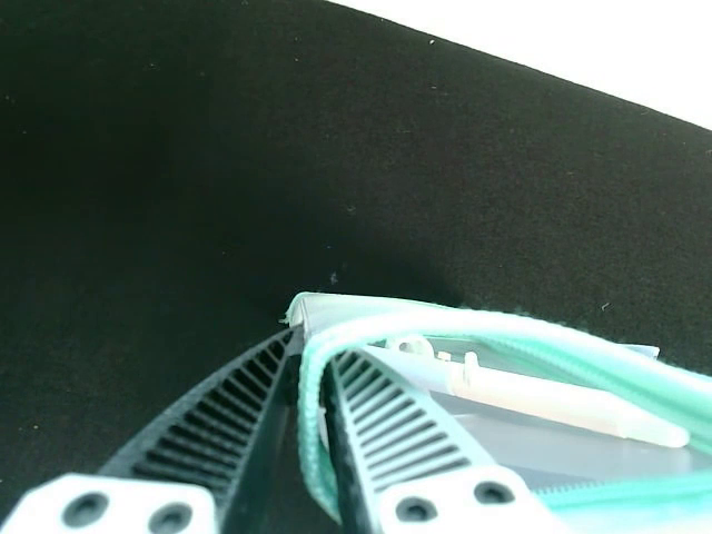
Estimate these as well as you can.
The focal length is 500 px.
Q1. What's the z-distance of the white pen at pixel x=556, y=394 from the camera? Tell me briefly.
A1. Around 6.5 in.

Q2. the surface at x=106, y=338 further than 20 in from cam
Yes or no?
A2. No.

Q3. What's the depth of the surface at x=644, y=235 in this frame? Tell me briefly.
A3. Around 10.5 in.

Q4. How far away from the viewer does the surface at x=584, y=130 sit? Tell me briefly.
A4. The surface at x=584, y=130 sits about 10.2 in away.

